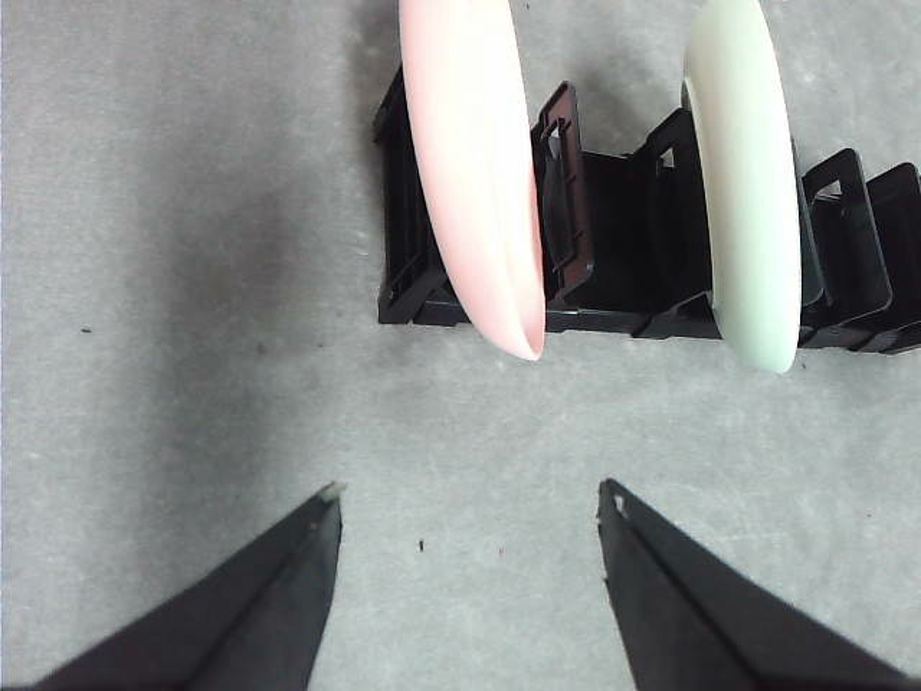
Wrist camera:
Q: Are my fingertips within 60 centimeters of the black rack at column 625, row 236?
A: yes
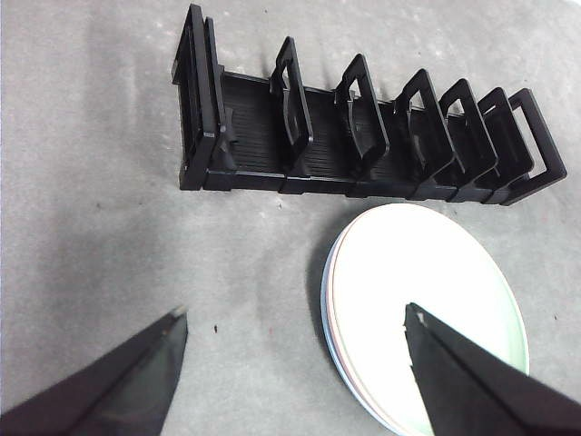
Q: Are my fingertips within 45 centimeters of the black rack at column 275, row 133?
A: yes
